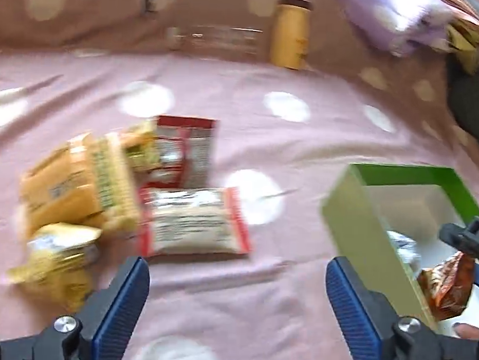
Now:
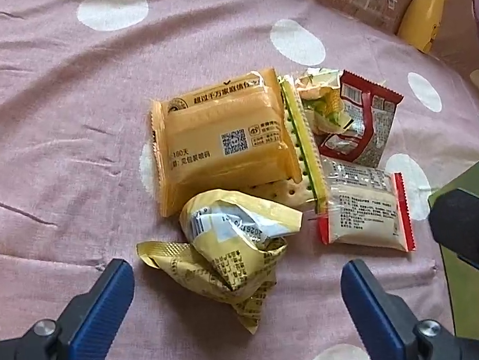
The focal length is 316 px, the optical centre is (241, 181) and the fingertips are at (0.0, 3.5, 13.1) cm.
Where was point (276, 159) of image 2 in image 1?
[83, 198]
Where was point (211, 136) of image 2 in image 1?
[46, 190]
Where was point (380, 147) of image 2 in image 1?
[202, 170]
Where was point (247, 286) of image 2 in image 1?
[53, 288]
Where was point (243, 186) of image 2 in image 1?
[73, 220]
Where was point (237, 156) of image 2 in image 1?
[59, 201]
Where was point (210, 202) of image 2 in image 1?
[38, 235]
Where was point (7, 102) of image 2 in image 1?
out of view
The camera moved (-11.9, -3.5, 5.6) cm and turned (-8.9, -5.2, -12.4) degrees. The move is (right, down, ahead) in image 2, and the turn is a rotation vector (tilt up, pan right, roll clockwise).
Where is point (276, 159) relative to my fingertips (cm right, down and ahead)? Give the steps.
In image 1: (83, 198)
Lens distortion: too large to triangulate
Estimated depth ≈ 17.4 cm
Right of the camera = (x - centre x) × depth / focal length = (276 - 241) × 17.4 / 316 = 1.9 cm
Down from the camera = (y - centre y) × depth / focal length = (159 - 181) × 17.4 / 316 = -1.2 cm
Offset = (right, down, depth) - fingertips = (1.9, -1.2, 17.4) - (0.0, 3.5, 13.1) = (1.9, -4.7, 4.3) cm
Would the fingertips close on that exact spot? no
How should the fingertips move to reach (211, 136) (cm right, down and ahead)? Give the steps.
In image 1: (46, 190)
Lens distortion: too large to triangulate
Estimated depth ≈ 18.1 cm
Right of the camera = (x - centre x) × depth / focal length = (211 - 241) × 18.1 / 316 = -1.7 cm
Down from the camera = (y - centre y) × depth / focal length = (136 - 181) × 18.1 / 316 = -2.6 cm
Offset = (right, down, depth) - fingertips = (-1.7, -2.6, 18.1) - (0.0, 3.5, 13.1) = (-1.7, -6.1, 5.0) cm
Would the fingertips close on that exact spot? no
